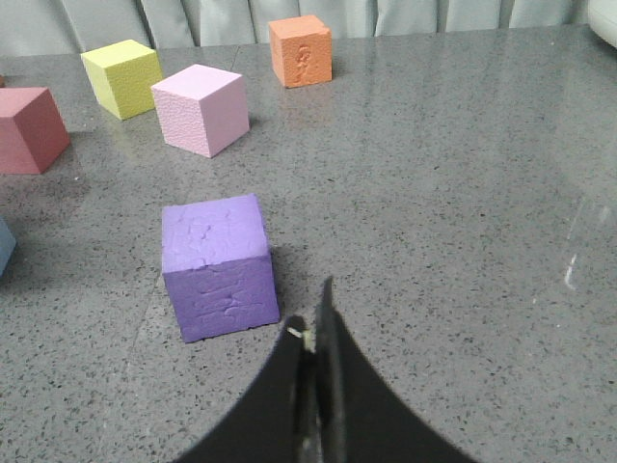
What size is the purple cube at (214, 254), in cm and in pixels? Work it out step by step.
Physical size ≈ 8.1 cm
Edge pixels: (206, 202), (228, 332)
Apparent size = √((228 − 206)² + (332 − 202)²) = 132 px
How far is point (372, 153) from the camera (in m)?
0.444
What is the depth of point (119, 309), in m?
0.313
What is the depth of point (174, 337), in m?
0.292
